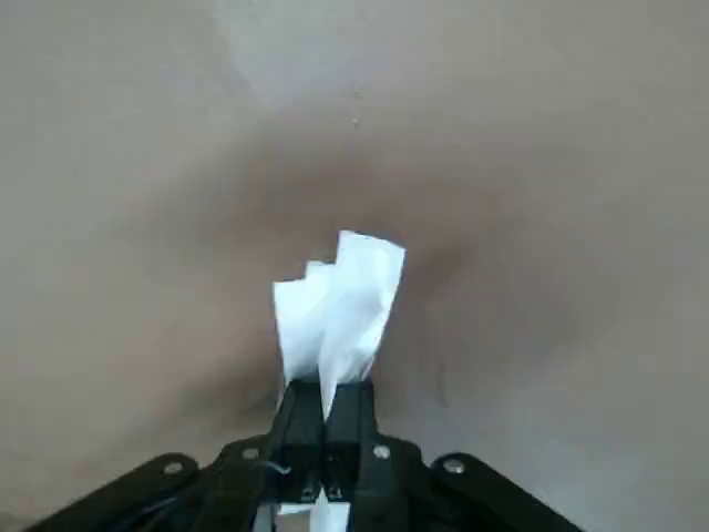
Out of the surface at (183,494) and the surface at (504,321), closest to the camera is the surface at (183,494).
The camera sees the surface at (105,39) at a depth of 12.8 centimetres.
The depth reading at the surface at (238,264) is 15.2 centimetres.
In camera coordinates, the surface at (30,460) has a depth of 17.7 centimetres.
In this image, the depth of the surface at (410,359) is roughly 16.7 centimetres.
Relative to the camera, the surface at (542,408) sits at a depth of 17.7 centimetres.
